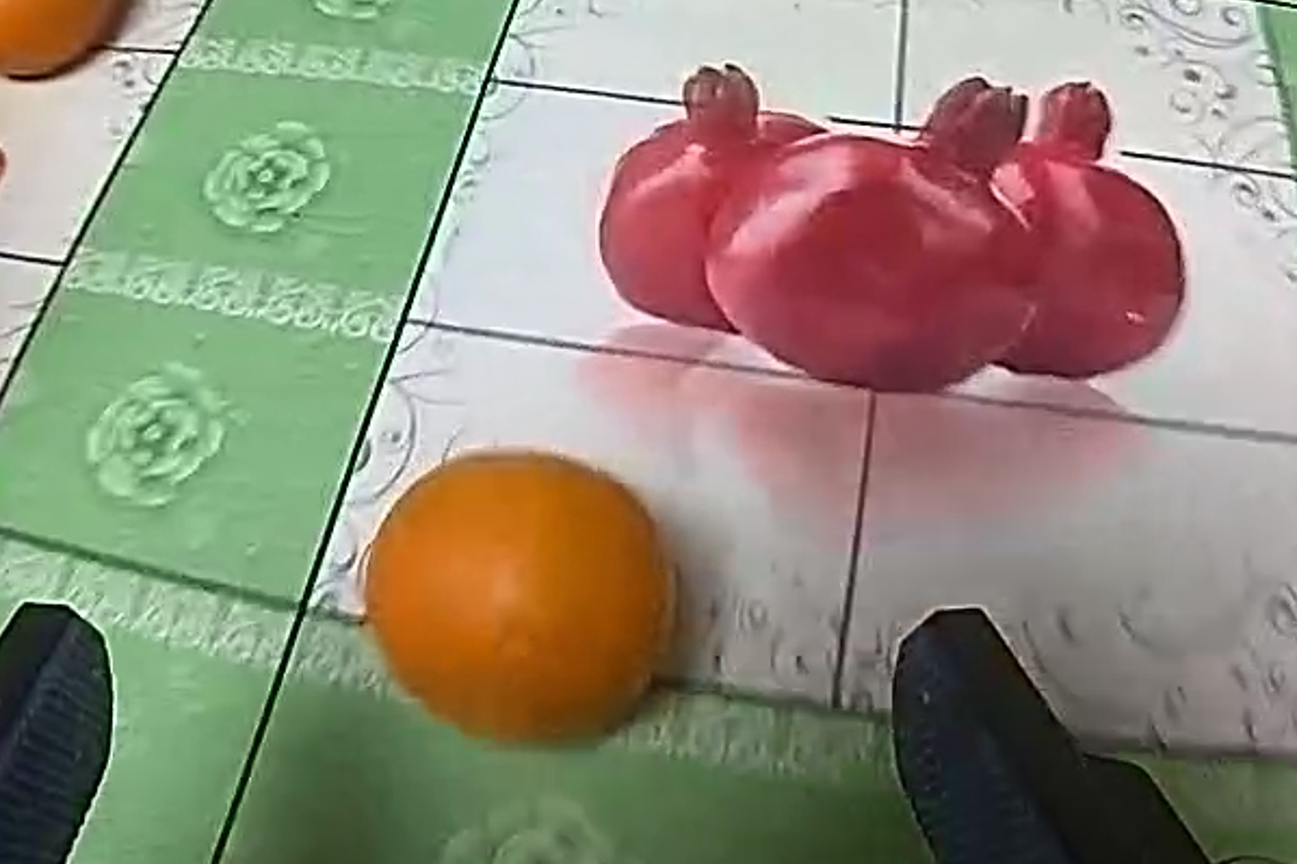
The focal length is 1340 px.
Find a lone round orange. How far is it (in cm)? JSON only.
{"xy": [520, 594], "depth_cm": 13.4}
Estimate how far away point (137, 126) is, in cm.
22.6
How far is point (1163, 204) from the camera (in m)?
0.186
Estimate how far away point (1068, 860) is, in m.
0.076
